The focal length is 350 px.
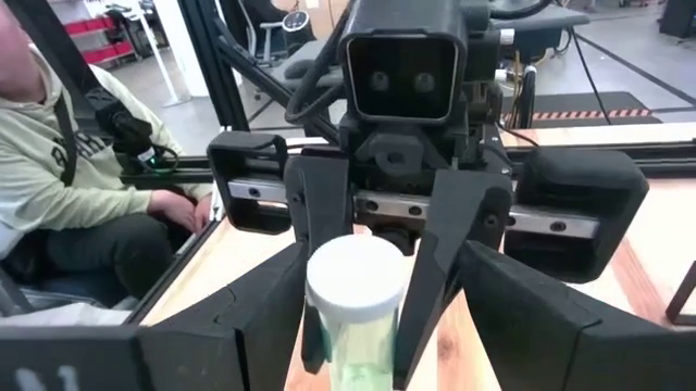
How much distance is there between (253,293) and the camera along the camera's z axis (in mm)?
71

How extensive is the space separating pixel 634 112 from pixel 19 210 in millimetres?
3287

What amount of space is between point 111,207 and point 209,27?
653 millimetres

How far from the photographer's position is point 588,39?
416.5 centimetres

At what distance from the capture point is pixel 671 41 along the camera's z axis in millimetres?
3662

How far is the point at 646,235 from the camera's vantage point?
39.7cm

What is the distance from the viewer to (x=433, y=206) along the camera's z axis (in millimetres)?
133

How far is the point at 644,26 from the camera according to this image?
428.3cm

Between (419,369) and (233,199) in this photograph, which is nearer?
(233,199)

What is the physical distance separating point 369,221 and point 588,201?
96 mm

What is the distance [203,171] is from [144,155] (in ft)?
0.413

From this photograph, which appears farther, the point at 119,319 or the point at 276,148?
the point at 119,319

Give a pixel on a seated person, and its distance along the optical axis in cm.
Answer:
(76, 185), 92.5 cm

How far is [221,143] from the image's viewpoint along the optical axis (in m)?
0.165

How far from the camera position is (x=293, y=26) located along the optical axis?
62.72 inches

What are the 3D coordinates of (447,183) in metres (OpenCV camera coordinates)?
(0.036, -0.005, 0.135)

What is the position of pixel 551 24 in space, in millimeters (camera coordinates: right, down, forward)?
(439, -381, 770)

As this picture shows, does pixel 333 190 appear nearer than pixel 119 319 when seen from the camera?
Yes
